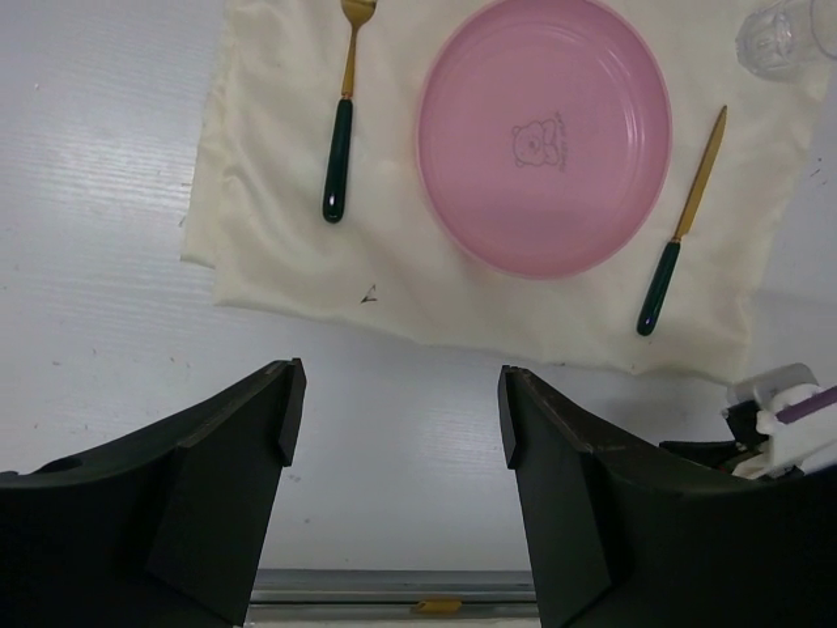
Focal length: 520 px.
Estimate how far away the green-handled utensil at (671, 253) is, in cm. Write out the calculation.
Real size ≈ 19.7 cm
Endpoints: (642, 335), (725, 106)
Apparent size = √((725 − 642)² + (335 − 106)²) = 244 px
Depth = focal length × real size ÷ apparent size = 520 × 19.7 ÷ 244 = 42.0 cm
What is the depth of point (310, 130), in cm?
35.2
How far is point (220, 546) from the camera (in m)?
0.098
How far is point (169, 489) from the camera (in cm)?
7.9
